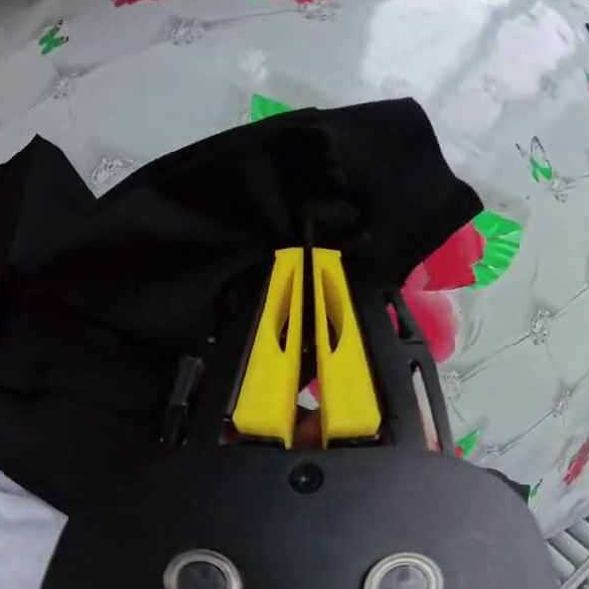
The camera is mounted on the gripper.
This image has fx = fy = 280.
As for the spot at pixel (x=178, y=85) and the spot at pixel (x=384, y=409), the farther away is the spot at pixel (x=178, y=85).
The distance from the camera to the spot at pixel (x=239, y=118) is 17cm.
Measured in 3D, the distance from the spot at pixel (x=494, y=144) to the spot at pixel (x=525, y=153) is 4cm.
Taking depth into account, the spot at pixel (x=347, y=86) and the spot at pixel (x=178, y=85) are 13cm apart.
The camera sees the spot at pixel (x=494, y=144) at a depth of 19cm.
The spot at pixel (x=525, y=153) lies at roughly 19cm from the camera.
